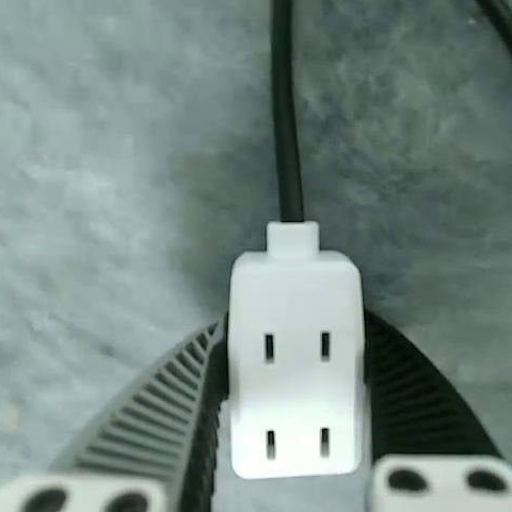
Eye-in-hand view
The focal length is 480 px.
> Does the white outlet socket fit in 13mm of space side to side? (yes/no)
No.
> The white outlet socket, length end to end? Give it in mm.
53mm.
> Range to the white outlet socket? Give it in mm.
97mm.
